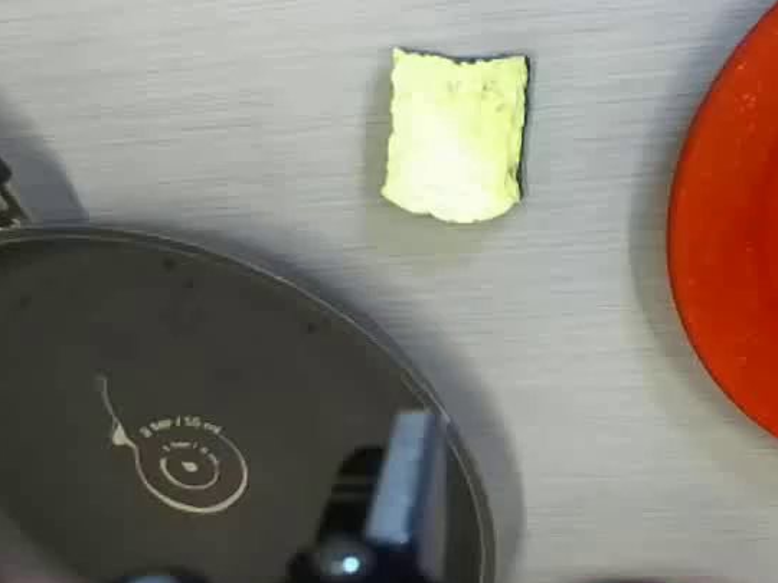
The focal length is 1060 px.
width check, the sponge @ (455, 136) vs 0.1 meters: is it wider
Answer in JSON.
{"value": false}
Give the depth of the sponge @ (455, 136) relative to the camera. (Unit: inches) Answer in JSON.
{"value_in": 16.0}
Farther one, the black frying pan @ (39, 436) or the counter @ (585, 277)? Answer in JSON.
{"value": "black frying pan"}
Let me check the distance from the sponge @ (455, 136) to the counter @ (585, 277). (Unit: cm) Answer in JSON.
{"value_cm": 9.1}
